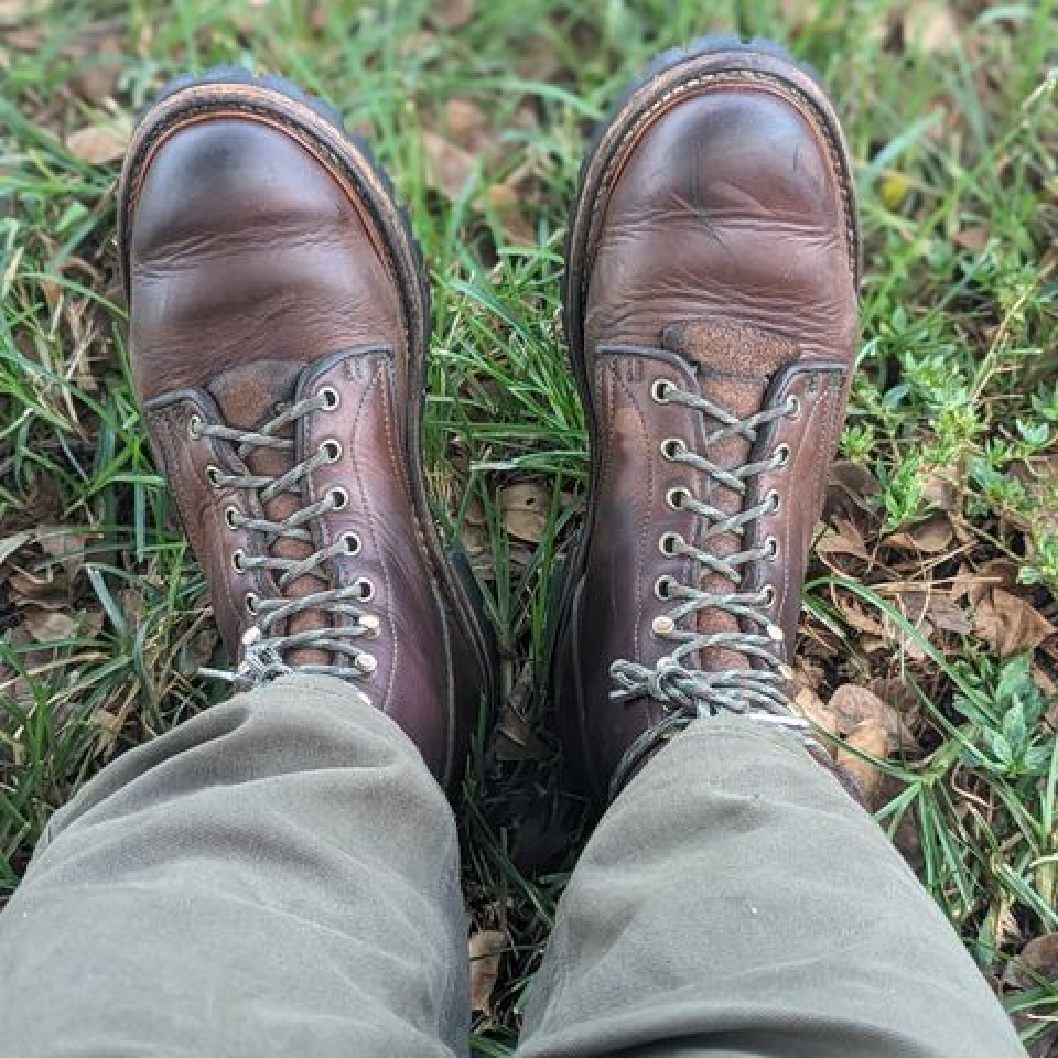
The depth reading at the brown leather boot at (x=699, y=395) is 75.7 cm.
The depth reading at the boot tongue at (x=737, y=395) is 76.0 cm.
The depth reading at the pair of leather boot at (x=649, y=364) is 76.1 cm.
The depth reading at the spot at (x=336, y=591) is 72.8 cm.
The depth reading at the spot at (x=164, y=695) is 77.6 cm.
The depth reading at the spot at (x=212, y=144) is 75.3 cm.
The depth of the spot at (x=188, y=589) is 78.7 cm.
